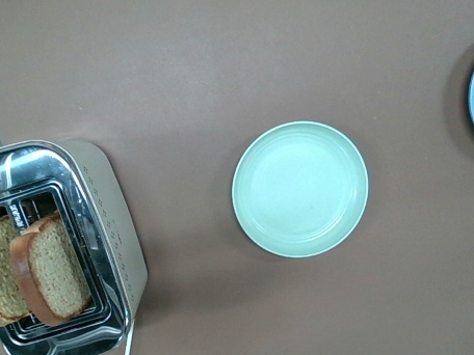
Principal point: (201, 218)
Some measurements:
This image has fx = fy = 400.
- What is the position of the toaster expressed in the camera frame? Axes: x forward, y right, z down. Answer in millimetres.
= (472, -105, 8)
